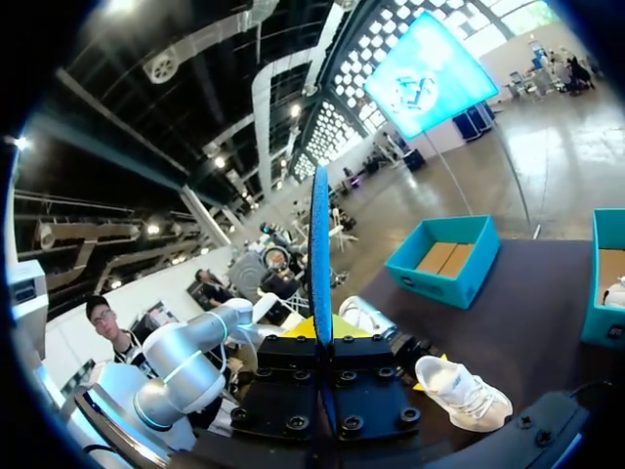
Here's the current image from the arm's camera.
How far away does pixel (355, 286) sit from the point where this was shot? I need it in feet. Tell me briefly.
It's about 9.1 feet away.
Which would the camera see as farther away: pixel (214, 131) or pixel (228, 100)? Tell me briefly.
Farther: pixel (214, 131)
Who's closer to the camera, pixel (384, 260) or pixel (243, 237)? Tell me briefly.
Pixel (384, 260).
